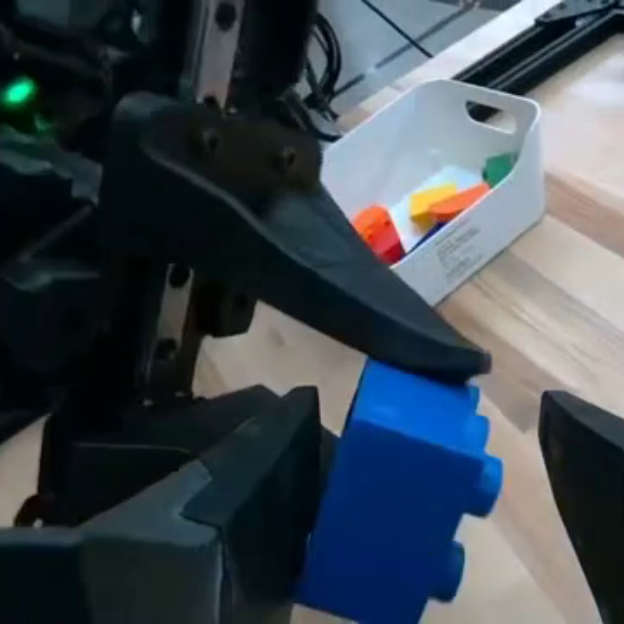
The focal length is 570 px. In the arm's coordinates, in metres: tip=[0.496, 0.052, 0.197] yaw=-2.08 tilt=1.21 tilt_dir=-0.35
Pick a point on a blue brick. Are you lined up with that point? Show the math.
Blue brick: pixel (416, 477)
Going straight down, the gripper lands at: (436, 410)
Error right in the picture ≈ 0.000 m
Error up in the picture ≈ -0.023 m
Picture right, in the arm's axes = (cos(yaw), sin(yaw)) = (cos(-2.08), sin(-2.08)) = (-0.487, -0.873)
Picture up, in the arm's axes = (-sin(yaw), cos(yaw)) = (0.873, -0.487)
Move = error right × picture right + error up × picture up = 0.000 × (-0.487, -0.873) + (-0.023) × (0.873, -0.487) = (-0.020, 0.011) m
New position = tip + move = (0.496, 0.052) + (-0.020, 0.011) = (0.476, 0.063) m
Distance to move = √((-0.020)² + 0.011²) = 0.023 m
Lined up (within 0.02 m)? 0.023 ≥ 0.02, so no
